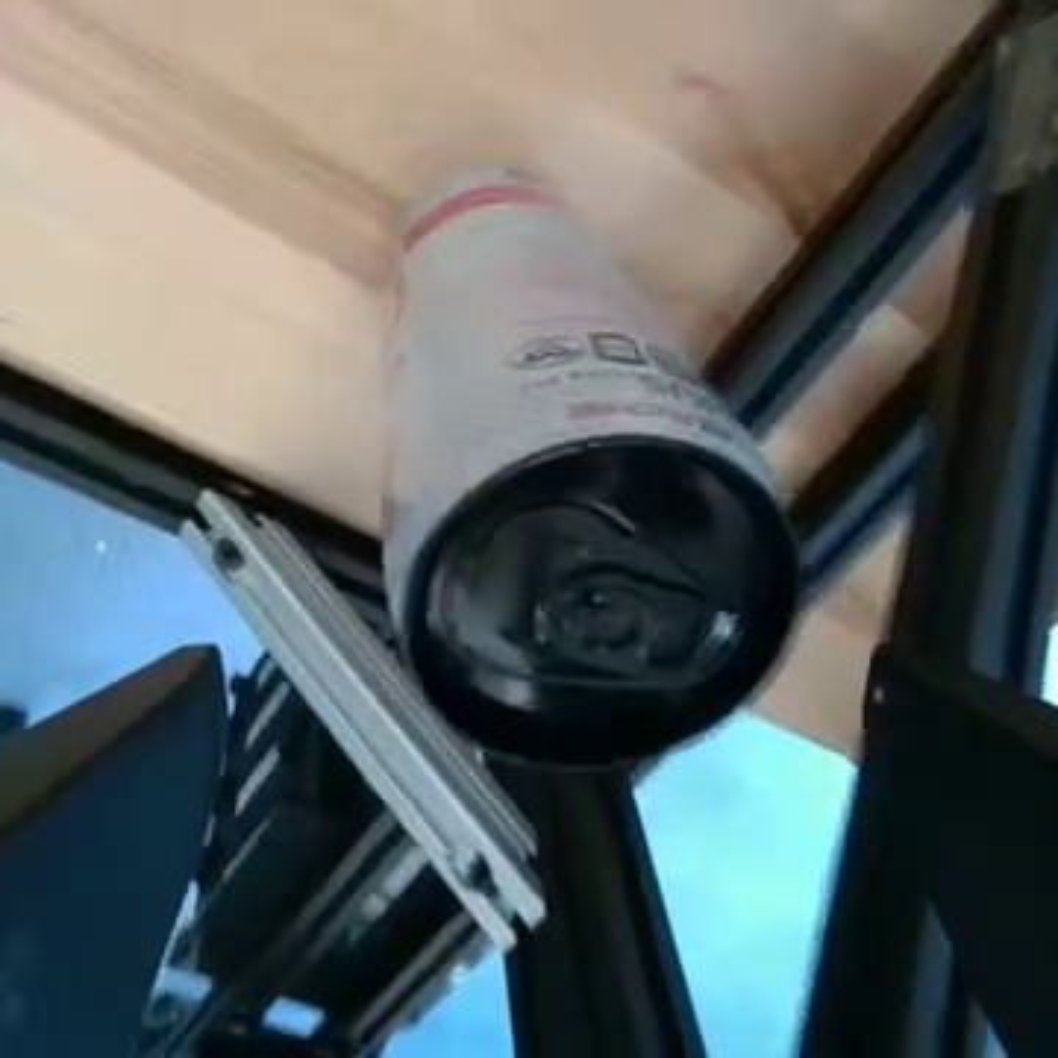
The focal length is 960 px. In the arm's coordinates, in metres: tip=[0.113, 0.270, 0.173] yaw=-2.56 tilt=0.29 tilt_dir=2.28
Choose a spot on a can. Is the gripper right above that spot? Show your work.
Can: pixel (592, 545)
Going straight down, the gripper lands at: (540, 577)
Gap right in the image: about 0.007 m
Gap up in the image: about 0.005 m
Image right, in the arm's axes = (cos(yaw), sin(yaw)) = (cos(-2.56), sin(-2.56)) = (-0.836, -0.549)
Image up, in the arm's axes = (-sin(yaw), cos(yaw)) = (0.549, -0.836)
Move = gap right * image right + gap up * image up = 0.007 * (-0.836, -0.549) + 0.005 * (0.549, -0.836) = (-0.003, -0.008) m
Goal = tip + move = (0.113, 0.270) + (-0.003, -0.008) = (0.110, 0.262) m
Distance to move = sqrt((-0.003)^2 + (-0.008)^2) = 0.009 m
Lined up (within 0.02 m)? 0.009 < 0.02, so yes
